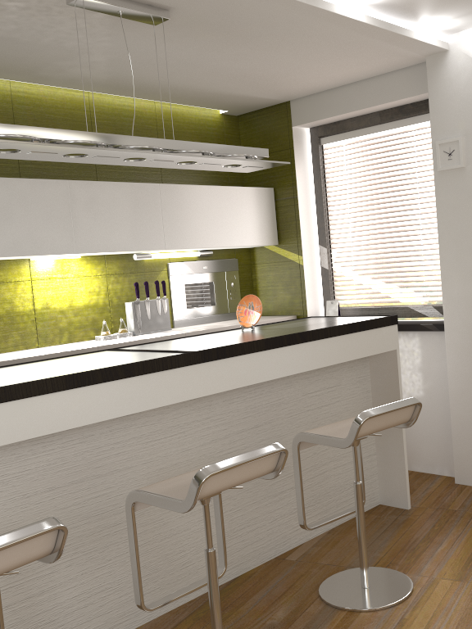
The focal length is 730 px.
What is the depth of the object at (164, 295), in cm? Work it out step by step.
Opposite edges: (162, 280), (166, 314)
Real size ~ 23.0 cm
Apparent size = sqrt((166 - 162)**2 + (314 - 280)**2) = 34 px
Depth = focal length * real size / apparent size = 730 * 23.0 / 34 = 493.8 cm
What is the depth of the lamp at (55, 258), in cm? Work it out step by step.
Opposite edges: (29, 258), (82, 256)
Real size ~ 32.7 cm
Apparent size = sqrt((82 - 29)**2 + (258 - 256)**2) = 53 px
Depth = focal length * real size / apparent size = 730 * 32.7 / 53 = 450.4 cm
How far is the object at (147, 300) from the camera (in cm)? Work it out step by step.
Opposite edges: (146, 280), (149, 319)
Real size ~ 26.0 cm
Apparent size = sqrt((149 - 146)**2 + (319 - 280)**2) = 39 px
Depth = focal length * real size / apparent size = 730 * 26.0 / 39 = 486.7 cm
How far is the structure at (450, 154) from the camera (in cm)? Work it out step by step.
Opposite edges: (450, 139), (450, 169)
Real size ~ 18.1 cm
Apparent size = 169 - 139 = 30 px
Depth = focal length * real size / apparent size = 730 * 18.1 / 30 = 440.4 cm
